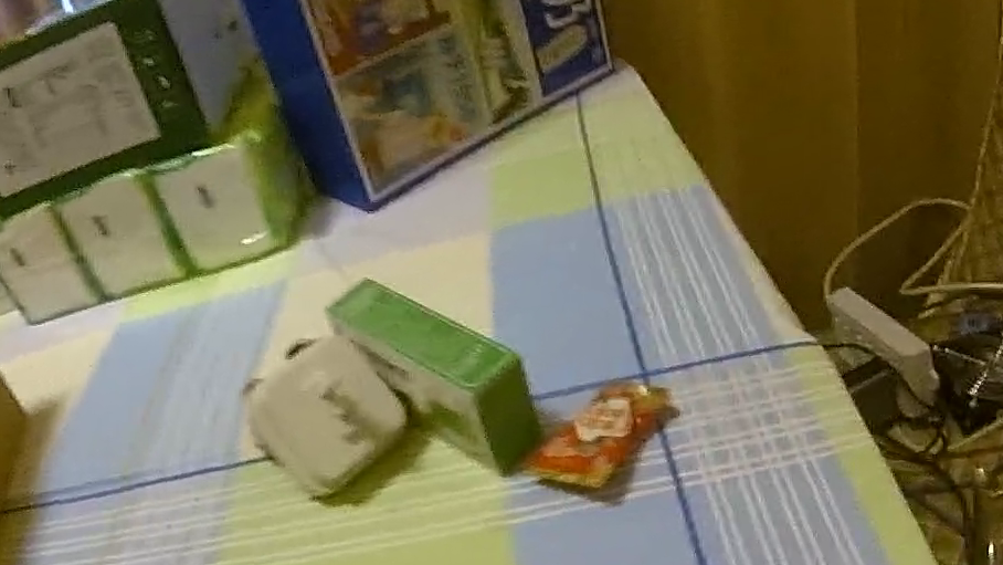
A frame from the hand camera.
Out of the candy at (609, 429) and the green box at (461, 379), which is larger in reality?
The green box.
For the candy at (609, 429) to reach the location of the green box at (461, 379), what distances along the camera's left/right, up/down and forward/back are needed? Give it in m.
0.067 meters left / 0.022 meters up / 0.011 meters back.
